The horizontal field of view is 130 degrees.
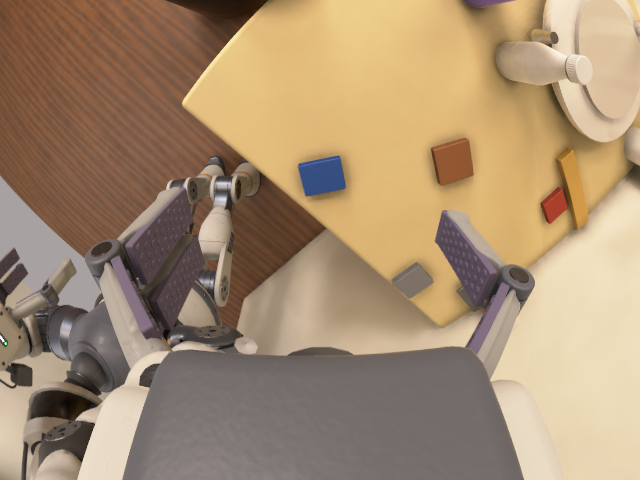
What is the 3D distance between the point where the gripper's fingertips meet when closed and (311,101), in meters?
0.27

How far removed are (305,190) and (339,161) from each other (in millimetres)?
64

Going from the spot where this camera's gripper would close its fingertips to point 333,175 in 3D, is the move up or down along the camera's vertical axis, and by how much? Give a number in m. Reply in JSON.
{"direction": "up", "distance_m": 0.083}

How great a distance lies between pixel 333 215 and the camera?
43.7 centimetres

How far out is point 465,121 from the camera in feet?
1.15

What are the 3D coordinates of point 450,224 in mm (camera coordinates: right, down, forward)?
(59, -7, 119)

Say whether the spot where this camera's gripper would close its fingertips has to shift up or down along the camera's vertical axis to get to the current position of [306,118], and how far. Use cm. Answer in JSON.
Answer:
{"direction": "up", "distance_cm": 15.5}

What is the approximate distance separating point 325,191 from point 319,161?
0.149 ft

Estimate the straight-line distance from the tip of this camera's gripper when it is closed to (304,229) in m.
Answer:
1.33

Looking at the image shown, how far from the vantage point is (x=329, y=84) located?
1.077ft

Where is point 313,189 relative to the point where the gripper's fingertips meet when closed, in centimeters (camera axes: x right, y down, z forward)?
(-0.8, -6.5, 26.4)

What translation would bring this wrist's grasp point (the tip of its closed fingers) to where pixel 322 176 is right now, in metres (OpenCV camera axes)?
(0.005, -0.081, 0.254)

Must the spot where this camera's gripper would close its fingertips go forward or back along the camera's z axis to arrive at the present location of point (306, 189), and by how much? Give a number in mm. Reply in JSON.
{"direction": "forward", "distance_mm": 264}

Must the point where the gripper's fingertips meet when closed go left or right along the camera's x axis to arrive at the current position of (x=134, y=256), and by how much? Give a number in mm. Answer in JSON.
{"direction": "left", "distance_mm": 62}

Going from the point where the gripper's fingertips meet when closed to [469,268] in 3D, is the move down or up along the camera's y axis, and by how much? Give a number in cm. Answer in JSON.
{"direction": "down", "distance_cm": 1.8}

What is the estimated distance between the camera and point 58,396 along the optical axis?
0.722ft

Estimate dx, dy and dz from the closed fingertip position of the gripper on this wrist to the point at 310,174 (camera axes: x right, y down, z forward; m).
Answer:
(-0.012, -0.084, 0.252)

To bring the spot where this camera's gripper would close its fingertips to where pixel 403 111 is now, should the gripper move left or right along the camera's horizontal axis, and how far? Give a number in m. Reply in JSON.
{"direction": "right", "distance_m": 0.115}

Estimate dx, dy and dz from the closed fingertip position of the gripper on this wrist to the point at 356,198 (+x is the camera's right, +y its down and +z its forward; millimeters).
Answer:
(56, -56, 288)

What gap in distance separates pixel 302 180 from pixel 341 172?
0.06 m
